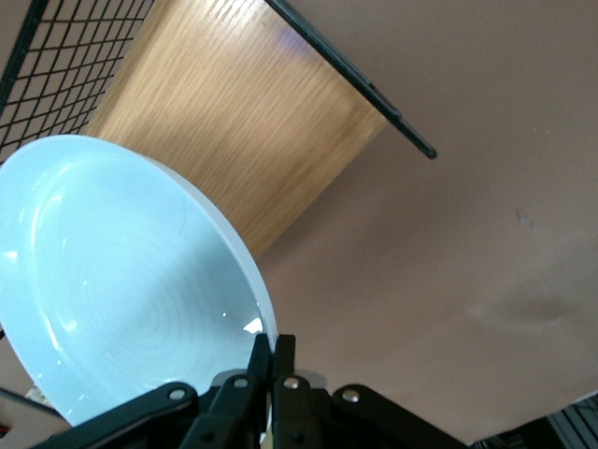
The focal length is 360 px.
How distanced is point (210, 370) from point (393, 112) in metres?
0.16

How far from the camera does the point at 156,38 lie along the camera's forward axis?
0.706 feet

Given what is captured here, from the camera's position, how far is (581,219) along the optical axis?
459mm

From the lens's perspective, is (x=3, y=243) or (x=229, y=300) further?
(x=3, y=243)

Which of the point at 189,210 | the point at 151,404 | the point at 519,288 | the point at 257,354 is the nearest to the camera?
the point at 151,404

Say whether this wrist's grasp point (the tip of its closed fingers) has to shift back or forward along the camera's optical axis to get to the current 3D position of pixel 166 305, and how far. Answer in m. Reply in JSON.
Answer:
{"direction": "forward", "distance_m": 0.027}

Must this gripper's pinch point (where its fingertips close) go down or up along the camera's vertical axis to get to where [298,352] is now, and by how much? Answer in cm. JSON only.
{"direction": "down", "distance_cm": 14.3}

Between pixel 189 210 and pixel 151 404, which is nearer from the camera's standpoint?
pixel 151 404

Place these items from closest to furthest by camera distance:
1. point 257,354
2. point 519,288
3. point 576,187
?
point 257,354, point 576,187, point 519,288

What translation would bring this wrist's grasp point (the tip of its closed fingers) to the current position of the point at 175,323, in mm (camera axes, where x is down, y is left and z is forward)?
(-8, 57, 29)

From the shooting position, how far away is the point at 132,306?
0.20 meters

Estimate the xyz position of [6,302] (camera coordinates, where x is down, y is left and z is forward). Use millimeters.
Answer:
(45, 174, 211)

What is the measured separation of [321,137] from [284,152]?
1.09 inches

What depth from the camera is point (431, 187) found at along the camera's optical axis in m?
0.44

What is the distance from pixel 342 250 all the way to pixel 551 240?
0.28 meters

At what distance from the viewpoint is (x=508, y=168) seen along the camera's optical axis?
425 millimetres

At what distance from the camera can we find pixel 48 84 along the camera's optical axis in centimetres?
17.0

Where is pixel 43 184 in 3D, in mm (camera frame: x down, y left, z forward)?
(-21, 131, 182)

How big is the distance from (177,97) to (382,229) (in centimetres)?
31.1

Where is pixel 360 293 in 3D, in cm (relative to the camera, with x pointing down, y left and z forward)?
(9.6, -8.4, 51.9)

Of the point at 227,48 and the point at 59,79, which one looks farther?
the point at 227,48

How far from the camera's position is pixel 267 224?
279 millimetres

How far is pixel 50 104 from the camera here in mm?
183

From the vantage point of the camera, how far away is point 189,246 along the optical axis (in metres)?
0.17

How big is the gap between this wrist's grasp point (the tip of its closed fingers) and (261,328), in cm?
1.5

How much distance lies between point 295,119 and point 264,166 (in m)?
0.04

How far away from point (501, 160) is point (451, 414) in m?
0.49
